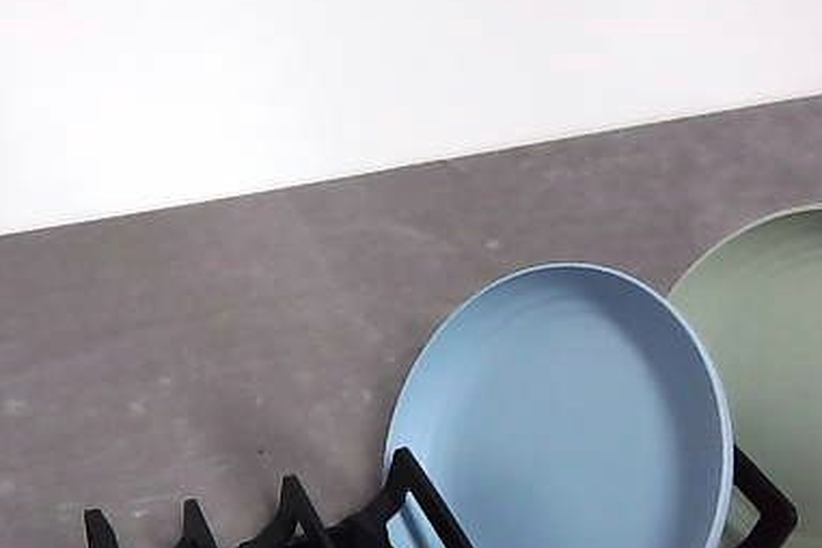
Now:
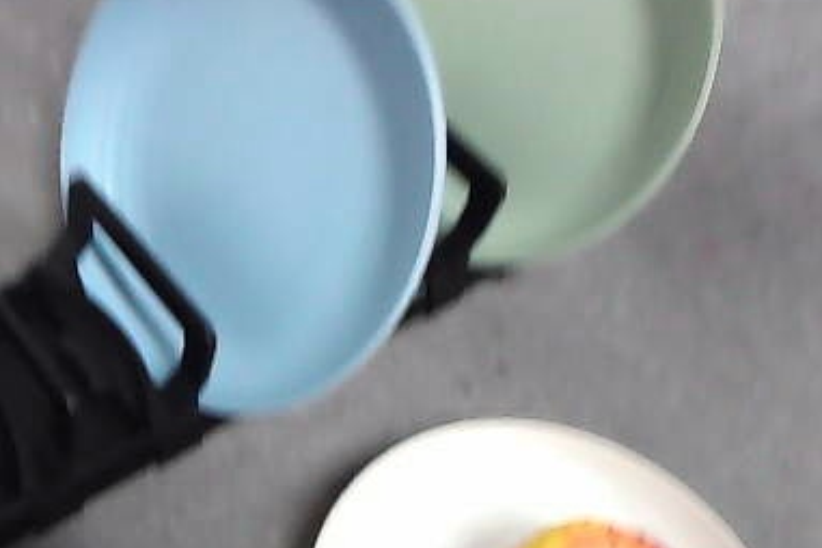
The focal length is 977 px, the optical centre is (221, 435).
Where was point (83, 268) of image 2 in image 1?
[390, 530]
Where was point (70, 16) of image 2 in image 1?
[409, 323]
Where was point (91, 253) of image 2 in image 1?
[400, 518]
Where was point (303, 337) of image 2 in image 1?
out of view
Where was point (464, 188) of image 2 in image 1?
[754, 515]
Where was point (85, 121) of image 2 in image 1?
[414, 412]
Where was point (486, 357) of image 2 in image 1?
out of view
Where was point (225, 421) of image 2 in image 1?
out of view
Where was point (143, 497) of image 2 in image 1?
out of view
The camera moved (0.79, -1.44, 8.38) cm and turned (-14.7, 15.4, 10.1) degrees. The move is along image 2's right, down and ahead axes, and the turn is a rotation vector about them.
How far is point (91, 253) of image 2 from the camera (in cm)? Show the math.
Same point in image 1: (400, 518)
Lens distortion: small
Corrected for the turn = (400, 518) rotated by (14.7, -15.4, -10.1) degrees = (125, 256)
Shift in x = 125 − 91 = 34 px
Pixels from centre = 125 − 221 = -96 px
Depth = (focal length × move right − pixels from centre × move ahead) / shift = (977 × 0.79 − (-96) × 8.38) / 34 = (771.83 − (-804.48)) / 34 = 1576.31 / 34 = 46.4 cm
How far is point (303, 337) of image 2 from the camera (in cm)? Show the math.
Same point in image 1: out of view, so can't triangulate
Depth by eye ≈ 41.1 cm
